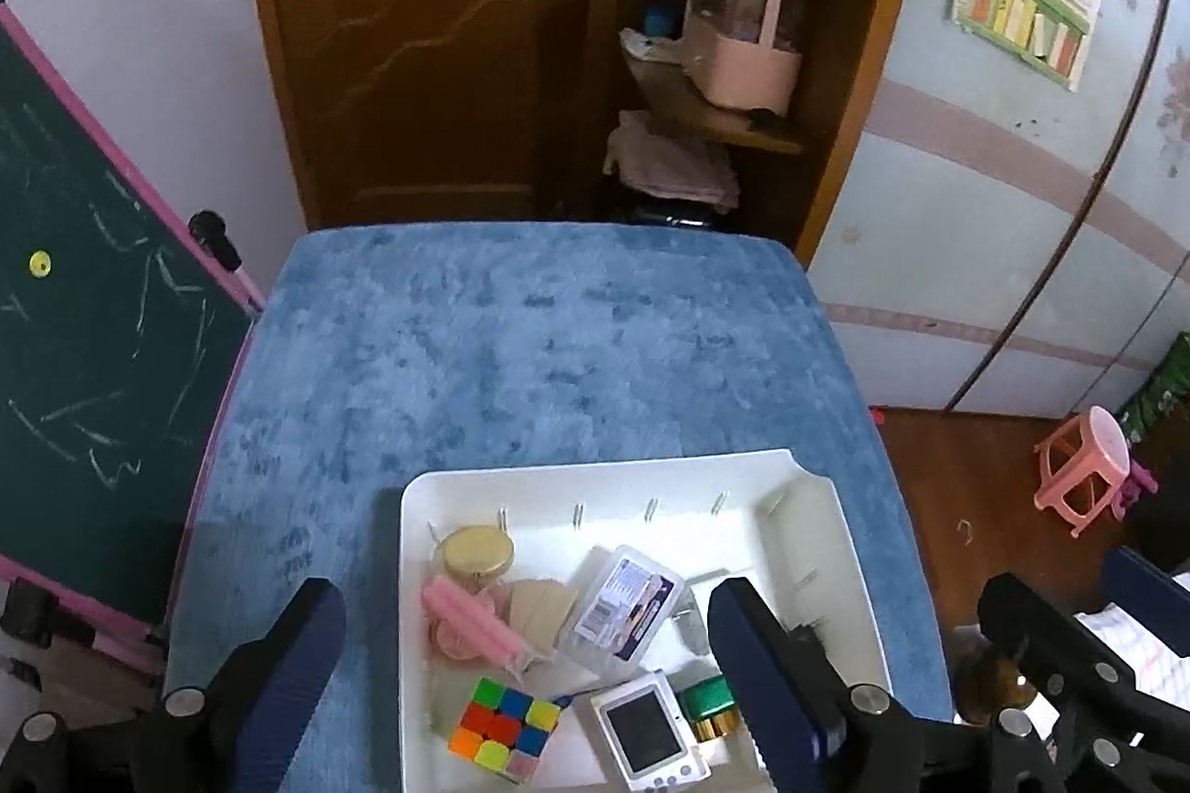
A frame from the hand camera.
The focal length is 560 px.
The distance from the camera to the white tray is 35.2 cm.
The distance from the camera to the white handheld game console is 32.7 cm.
The distance from the camera to the blue-covered table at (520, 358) is 54.1 cm.
The distance from the camera to the gold-lidded jar is 40.6 cm.
The distance from the camera to the blue label is 37.4 cm.
The estimated width of the gold-lidded jar is 5.5 cm.
